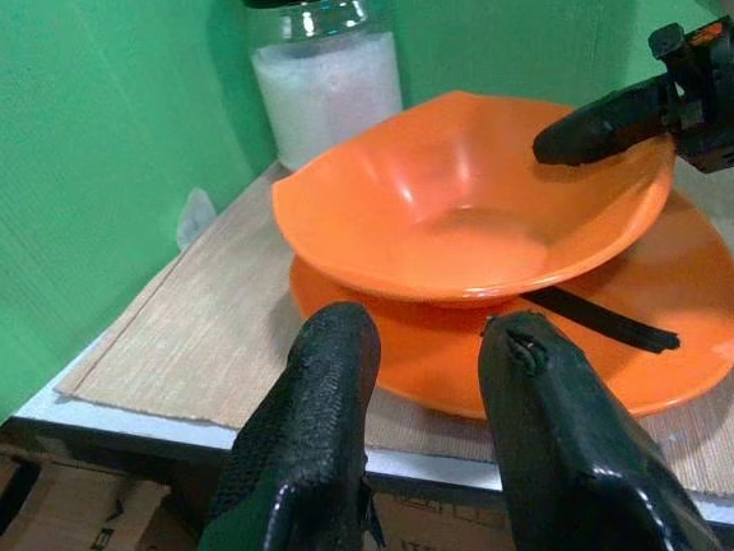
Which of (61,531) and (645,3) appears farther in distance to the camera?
(61,531)

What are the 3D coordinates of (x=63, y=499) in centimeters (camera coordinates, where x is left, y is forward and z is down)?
(26.9, 46.5, 19.8)

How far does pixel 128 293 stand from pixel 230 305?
0.241 feet

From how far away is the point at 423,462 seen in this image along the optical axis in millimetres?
213

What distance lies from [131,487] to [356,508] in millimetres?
469

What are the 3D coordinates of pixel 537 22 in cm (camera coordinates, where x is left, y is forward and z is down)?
(-13.2, 39.9, -19.6)

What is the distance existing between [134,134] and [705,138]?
31.5 centimetres

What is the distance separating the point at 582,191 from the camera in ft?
0.898

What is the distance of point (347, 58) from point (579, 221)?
0.677ft

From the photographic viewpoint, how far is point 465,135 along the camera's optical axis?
336mm

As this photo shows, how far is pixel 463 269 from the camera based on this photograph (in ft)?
0.959

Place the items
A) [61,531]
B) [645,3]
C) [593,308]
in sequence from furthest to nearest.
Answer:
1. [61,531]
2. [645,3]
3. [593,308]

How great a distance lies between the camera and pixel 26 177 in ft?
0.912

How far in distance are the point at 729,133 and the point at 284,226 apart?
197mm

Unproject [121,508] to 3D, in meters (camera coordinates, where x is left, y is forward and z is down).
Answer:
(0.210, 0.447, 0.199)

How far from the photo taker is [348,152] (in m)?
0.326

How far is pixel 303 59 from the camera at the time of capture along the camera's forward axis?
37.0 centimetres

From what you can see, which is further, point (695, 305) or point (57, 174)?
point (57, 174)

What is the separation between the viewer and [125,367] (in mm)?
291

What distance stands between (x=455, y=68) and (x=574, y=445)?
0.431 m

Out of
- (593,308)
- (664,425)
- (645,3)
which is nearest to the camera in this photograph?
(664,425)

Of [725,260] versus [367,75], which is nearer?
[725,260]

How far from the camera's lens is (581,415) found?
6.2 cm
